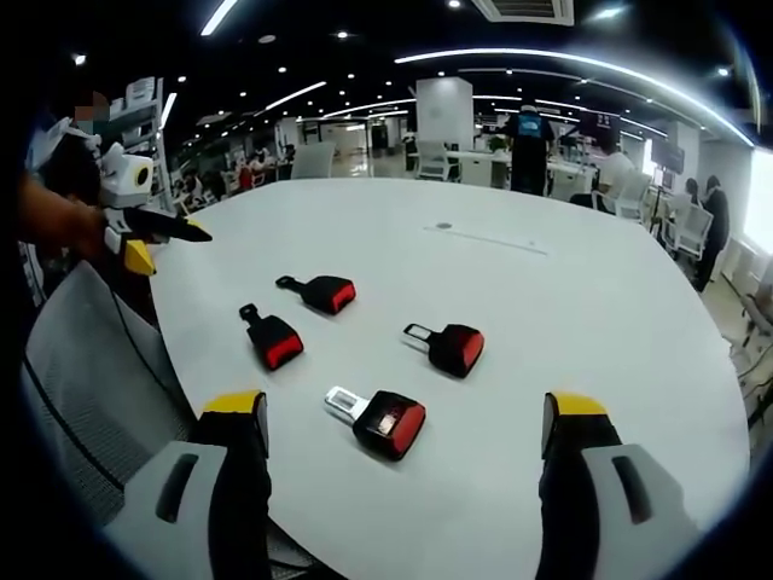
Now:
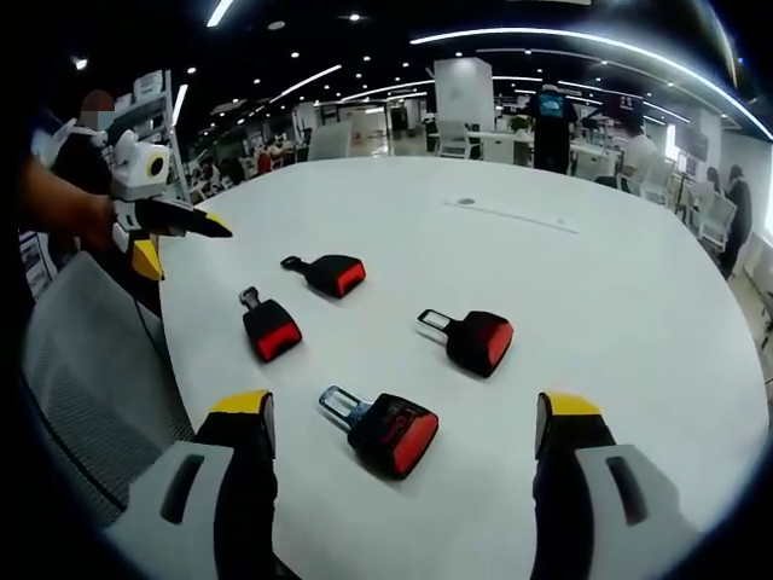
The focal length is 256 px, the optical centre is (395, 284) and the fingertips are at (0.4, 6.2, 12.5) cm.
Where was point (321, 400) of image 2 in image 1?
[326, 399]
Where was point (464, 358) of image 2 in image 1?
[443, 363]
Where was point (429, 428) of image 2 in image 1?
[418, 417]
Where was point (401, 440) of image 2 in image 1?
[397, 426]
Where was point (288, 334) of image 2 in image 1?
[291, 345]
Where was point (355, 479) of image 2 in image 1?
[359, 462]
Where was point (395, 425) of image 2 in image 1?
[391, 415]
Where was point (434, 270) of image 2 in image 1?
[415, 289]
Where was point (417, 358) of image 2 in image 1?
[403, 364]
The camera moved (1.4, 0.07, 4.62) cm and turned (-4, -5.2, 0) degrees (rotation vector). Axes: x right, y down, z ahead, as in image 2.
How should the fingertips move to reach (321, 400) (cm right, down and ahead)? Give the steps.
Same point in image 1: (326, 399)
Lens distortion: small
With the camera's turn undone = (326, 399) rotated by (4, 5.2, 0) degrees = (352, 376)
Parallax in x = 352 - 321 = 31 px
Pixels from centre = 352 - 395 = -43 px
Depth = (focal length * move right - pixels from centre * move ahead) / parallax = (256 * 1.4 - (-43) * 4.62) / 31 = (358.4 - (-198.66)) / 31 = 557.06 / 31 = 18.0 cm
Right of the camera ~ -5.8 cm
Down from the camera ~ 9.1 cm
Offset = (right, down, depth) - fingertips = (-5.8, 9.1, 18.0) - (0.4, 6.2, 12.5) = (-6.2, 2.9, 5.5) cm
If I closed now, would that point be between the fingertips? no
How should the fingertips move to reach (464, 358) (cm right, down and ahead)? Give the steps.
Same point in image 1: (443, 363)
Lens distortion: small
With the camera's turn undone = (443, 363) rotated by (4, 5.2, 0) degrees = (466, 345)
Parallax in y = 345 - 358 = -13 px
Pixels from centre = 345 - 284 = 61 px
Depth = (focal length * move down - pixels from centre * move ahead) / parallax = (256 * 0.07 - 61 * 4.62) / (-13) = (17.92 - 281.82) / (-13) = -263.9 / (-13) = 20.3 cm
Right of the camera ~ 5.8 cm
Down from the camera ~ 6.2 cm
Offset = (right, down, depth) - fingertips = (5.8, 6.2, 20.3) - (0.4, 6.2, 12.5) = (5.4, 0.0, 7.8) cm
If I closed now, would that point be between the fingertips? no
